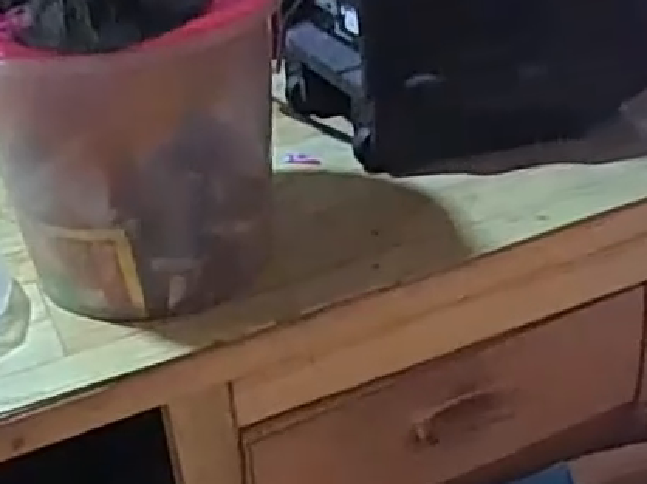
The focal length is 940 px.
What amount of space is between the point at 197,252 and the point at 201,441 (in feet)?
0.50

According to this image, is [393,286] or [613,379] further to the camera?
[613,379]

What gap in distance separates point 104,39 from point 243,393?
0.31 metres

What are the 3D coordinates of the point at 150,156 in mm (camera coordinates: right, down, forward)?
(-130, -64, 700)

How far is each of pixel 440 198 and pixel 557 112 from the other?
209 mm

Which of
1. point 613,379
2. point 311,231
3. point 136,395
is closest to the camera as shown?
point 136,395

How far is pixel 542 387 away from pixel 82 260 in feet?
1.41

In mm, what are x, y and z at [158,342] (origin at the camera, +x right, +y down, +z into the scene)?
(-126, 77, 711)

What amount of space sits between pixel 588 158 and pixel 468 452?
0.35 m

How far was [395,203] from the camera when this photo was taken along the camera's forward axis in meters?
0.87

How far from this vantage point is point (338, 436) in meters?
0.80

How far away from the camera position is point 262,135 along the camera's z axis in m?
0.76

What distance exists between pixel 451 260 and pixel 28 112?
0.36 meters

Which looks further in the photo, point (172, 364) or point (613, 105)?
point (613, 105)

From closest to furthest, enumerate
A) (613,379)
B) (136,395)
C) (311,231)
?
1. (136,395)
2. (311,231)
3. (613,379)

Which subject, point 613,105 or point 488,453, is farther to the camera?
point 613,105

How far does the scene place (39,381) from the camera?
69.7 centimetres

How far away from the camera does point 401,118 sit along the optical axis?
2.984ft

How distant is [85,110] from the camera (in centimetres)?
66.2

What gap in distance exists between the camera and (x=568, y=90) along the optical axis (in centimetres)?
99.7

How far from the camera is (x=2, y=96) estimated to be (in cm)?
64.5

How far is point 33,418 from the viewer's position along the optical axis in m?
0.68

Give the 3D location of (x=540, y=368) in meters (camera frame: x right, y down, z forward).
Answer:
(0.193, 0.114, 0.865)
